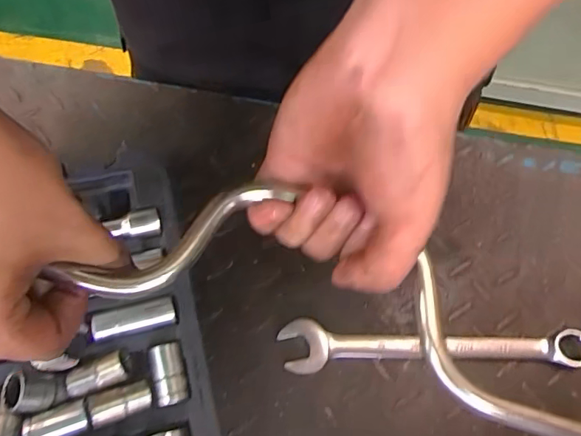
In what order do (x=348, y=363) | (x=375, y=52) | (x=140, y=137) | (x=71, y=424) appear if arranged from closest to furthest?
(x=375, y=52) < (x=71, y=424) < (x=348, y=363) < (x=140, y=137)

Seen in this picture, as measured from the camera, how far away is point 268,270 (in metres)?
0.426

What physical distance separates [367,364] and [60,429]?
0.226m

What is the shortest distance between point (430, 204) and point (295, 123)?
75 millimetres

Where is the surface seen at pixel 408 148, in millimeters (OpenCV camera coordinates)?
(50, -29, 217)

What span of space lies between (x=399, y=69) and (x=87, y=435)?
0.971 feet

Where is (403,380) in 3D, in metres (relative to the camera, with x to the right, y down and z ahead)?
(0.089, 0.128, 0.402)

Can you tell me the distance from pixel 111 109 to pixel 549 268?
421 mm

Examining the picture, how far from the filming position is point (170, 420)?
343 millimetres

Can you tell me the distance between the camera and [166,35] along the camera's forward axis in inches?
17.62

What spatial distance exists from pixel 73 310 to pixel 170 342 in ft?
0.435

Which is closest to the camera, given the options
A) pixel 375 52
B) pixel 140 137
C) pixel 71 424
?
pixel 375 52

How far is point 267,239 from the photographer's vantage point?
43.4 centimetres

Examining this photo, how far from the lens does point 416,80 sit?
0.693 feet

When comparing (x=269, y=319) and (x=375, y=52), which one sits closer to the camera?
(x=375, y=52)

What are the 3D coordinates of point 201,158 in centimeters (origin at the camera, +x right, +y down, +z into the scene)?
(-8.1, -5.4, 45.7)

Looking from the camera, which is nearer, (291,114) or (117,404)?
(291,114)

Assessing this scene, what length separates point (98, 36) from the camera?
134.9cm

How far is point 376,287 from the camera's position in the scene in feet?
0.822

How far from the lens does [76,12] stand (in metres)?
1.332

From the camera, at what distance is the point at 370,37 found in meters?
0.219

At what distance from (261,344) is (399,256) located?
0.198 meters

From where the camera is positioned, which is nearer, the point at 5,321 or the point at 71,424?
the point at 5,321
